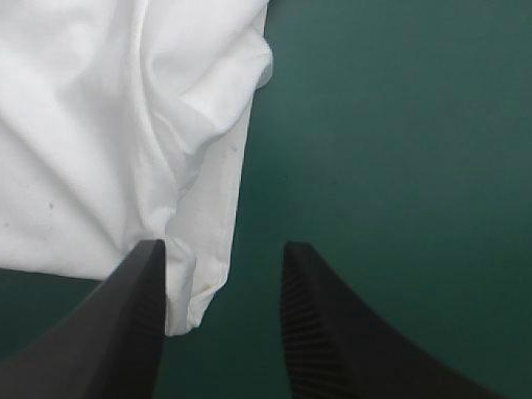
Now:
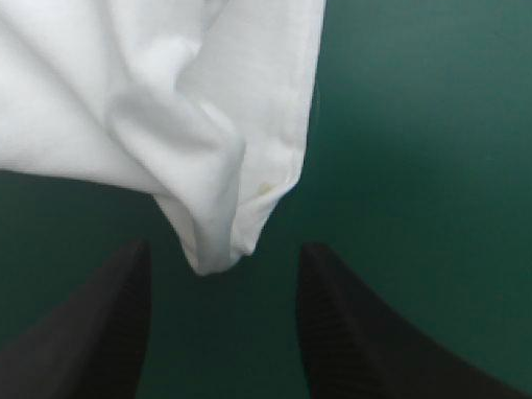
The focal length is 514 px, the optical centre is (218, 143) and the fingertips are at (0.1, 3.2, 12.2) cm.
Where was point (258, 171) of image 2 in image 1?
[203, 277]
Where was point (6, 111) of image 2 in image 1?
[60, 239]
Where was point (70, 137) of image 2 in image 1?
[98, 255]
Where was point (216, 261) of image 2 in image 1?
[178, 327]
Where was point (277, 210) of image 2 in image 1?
[214, 300]
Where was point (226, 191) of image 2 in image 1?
[186, 285]
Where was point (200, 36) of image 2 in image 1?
[176, 206]
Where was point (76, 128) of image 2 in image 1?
[102, 250]
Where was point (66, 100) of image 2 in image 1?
[97, 234]
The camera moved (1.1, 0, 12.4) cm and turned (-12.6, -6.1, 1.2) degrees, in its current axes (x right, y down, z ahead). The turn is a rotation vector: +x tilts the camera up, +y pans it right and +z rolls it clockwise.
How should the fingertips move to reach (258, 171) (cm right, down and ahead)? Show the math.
Match in image 1: (203, 277)
Lens distortion: small, but the point shifts too little to triangulate reliably
Depth by eye ≈ 15.3 cm
Right of the camera = (x − centre x) × depth ÷ focal length = (258 − 218) × 15.3 ÷ 514 = 1.2 cm
Down from the camera = (y − centre y) × depth ÷ focal length = (171 − 143) × 15.3 ÷ 514 = 0.8 cm
Offset = (right, down, depth) − fingertips = (1.2, 0.8, 15.3) − (0.1, 3.2, 12.2) = (1.1, -2.4, 3.1) cm
Would the fingertips close on that exact spot? no
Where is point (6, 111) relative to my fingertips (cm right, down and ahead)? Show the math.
Match in image 1: (60, 239)
Lens distortion: small
Without the rotation = (60, 239) rotated by (12.6, 6.1, -1.2) degrees = (121, 126)
Disparity in x = 121 − 6 = 115 px
Pixels from centre = 121 − 218 = -97 px
Depth = (focal length × move right − pixels from centre × move ahead) ÷ disparity = (514 × 1.1 − (-97) × 12.4) ÷ 115 = (565.4 − (-1202.8)) ÷ 115 = 1768.2 ÷ 115 = 15.4 cm
Right of the camera = (x − centre x) × depth ÷ focal length = (6 − 218) × 15.4 ÷ 514 = -6.4 cm
Down from the camera = (y − centre y) × depth ÷ focal length = (111 − 143) × 15.4 ÷ 514 = -1.0 cm
Offset = (right, down, depth) − fingertips = (-6.4, -1.0, 15.4) − (0.1, 3.2, 12.2) = (-6.5, -4.2, 3.2) cm
Would the fingertips close on that exact spot? no
